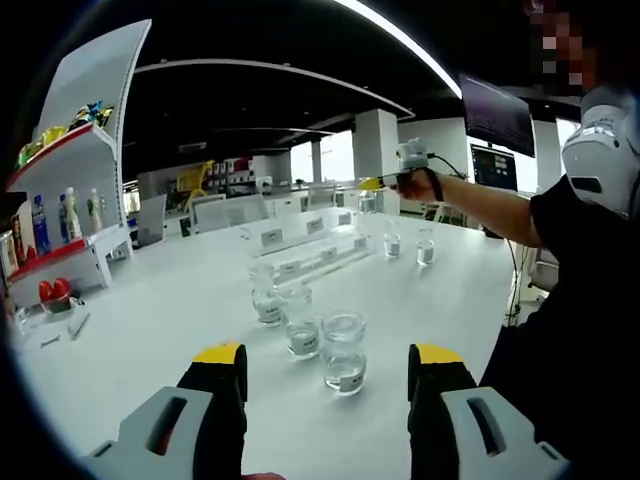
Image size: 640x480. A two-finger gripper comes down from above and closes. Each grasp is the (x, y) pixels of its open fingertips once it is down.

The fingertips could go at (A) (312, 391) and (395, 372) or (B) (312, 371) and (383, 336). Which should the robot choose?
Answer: B

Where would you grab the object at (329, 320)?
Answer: [[311, 348], [374, 347]]

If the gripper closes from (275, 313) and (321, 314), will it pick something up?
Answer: Yes

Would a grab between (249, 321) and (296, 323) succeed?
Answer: No

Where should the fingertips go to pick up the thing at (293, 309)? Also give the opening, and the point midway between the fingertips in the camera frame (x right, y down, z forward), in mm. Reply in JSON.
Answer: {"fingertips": [[277, 307], [322, 320]], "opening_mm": 63, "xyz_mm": [-33, 83, 237]}

